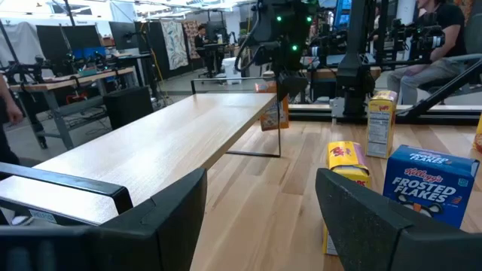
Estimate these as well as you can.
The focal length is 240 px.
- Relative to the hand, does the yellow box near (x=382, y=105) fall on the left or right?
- Right, as far as I can tell.
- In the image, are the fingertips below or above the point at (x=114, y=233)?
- The fingertips appear above the point at (x=114, y=233) in the image.
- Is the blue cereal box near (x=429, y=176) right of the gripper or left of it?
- For the blue cereal box near (x=429, y=176), it's right.
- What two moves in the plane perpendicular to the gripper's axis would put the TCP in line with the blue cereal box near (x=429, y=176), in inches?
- The gripper should go 7.1 in to the right and 2.6 in down.
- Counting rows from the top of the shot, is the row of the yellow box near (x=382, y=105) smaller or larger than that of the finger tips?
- The row number is smaller for the yellow box near (x=382, y=105).
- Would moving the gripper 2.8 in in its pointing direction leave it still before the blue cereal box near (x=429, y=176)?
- yes
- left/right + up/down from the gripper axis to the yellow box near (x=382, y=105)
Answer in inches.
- To center the yellow box near (x=382, y=105) on the tool axis, the gripper moves 10.1 in to the right and 1.8 in down.
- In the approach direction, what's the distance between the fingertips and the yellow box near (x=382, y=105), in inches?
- 14.4 in along the approach axis.
